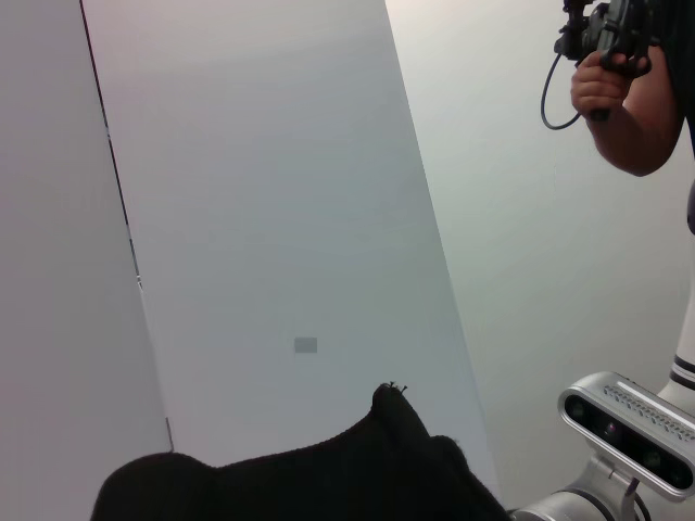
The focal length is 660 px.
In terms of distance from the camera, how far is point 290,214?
2.844 feet

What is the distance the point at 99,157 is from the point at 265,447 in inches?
17.00

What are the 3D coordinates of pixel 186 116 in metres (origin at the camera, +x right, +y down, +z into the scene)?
(-0.205, -0.196, 0.884)

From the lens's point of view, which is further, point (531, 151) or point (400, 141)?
point (531, 151)

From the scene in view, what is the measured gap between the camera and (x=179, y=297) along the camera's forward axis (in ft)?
2.845

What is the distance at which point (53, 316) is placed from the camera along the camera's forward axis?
0.703 m

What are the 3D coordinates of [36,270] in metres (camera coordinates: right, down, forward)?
(-0.313, 0.007, 0.689)

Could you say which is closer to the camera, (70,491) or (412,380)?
(70,491)

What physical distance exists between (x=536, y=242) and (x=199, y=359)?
3.730 ft

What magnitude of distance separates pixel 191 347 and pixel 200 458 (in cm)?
14.1

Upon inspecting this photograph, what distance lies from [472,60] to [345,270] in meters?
1.119

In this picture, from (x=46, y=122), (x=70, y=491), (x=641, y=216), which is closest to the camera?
(x=70, y=491)

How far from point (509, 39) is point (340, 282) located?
1.175 meters

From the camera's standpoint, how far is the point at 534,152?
1.745 metres

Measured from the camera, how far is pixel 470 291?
1.763 m

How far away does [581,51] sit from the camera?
0.787 m

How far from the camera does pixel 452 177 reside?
1777 mm

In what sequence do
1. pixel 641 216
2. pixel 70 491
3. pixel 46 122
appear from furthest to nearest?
pixel 641 216 > pixel 46 122 > pixel 70 491

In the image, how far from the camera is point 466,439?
84.1 centimetres

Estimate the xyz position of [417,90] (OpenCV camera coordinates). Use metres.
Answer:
(0.209, -0.469, 1.794)

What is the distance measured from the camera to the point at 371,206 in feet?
2.829

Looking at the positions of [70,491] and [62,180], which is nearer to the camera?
[70,491]

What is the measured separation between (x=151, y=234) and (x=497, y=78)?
1.195 metres
